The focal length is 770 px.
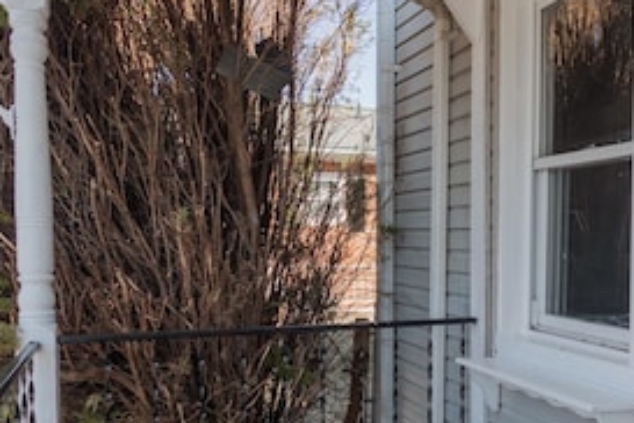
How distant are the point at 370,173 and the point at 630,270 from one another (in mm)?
2379

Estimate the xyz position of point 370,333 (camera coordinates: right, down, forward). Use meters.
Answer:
(0.34, 0.77, 4.80)

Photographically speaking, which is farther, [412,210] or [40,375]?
[412,210]

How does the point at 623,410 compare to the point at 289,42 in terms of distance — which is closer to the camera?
the point at 623,410

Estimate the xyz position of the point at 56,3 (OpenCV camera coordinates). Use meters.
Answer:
(-1.27, -1.01, 4.25)

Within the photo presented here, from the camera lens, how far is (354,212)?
4.60 meters

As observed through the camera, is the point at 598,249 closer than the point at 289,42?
Yes

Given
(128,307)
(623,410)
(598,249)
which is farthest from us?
(128,307)

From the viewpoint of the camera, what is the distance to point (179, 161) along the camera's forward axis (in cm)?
424

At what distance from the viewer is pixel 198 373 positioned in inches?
160

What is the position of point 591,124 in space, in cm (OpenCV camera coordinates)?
(104, -33, 288)

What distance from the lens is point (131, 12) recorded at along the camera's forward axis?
14.1ft

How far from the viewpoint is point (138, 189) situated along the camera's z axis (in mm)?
4228

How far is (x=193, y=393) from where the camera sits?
414 centimetres

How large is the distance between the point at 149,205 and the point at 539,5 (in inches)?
85.2

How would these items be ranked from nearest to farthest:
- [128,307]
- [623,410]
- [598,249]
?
[623,410] < [598,249] < [128,307]

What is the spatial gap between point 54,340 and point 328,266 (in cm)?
183

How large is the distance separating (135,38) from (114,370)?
1.71 meters

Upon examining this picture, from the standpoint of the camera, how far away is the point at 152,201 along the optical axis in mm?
4152

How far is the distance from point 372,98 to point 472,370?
2034mm

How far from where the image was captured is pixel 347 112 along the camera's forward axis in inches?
184

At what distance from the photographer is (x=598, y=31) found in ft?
9.39

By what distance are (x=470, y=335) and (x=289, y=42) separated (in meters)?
1.96
